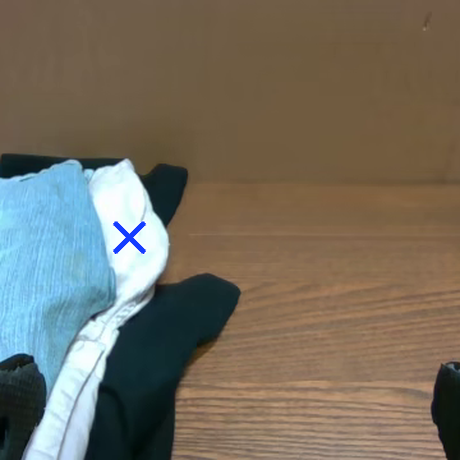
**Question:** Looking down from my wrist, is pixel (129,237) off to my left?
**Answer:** yes

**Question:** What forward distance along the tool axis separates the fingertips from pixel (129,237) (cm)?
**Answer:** 25.9

